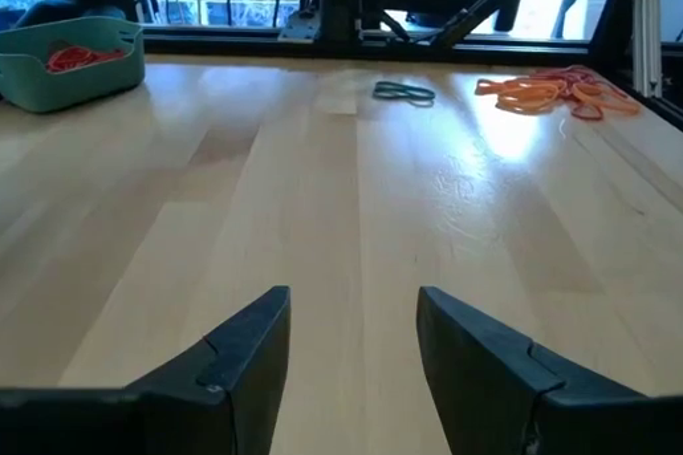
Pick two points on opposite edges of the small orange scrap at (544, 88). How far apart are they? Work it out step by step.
True size ≈ 16.4 cm
Endpoints: (477, 82), (629, 97)
Apparent size = √((629 − 477)² + (97 − 82)²) = 153 px
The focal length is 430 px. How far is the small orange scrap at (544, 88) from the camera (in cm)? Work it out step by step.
Depth = focal length × true size ÷ apparent size = 430 × 16.4 ÷ 153 = 46.1 cm
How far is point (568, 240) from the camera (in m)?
0.277
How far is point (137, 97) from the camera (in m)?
0.458
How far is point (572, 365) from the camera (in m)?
0.067
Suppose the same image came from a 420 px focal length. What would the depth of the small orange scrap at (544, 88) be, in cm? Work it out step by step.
Depth = focal length × true size ÷ apparent size = 420 × 16.4 ÷ 153 = 45.0 cm
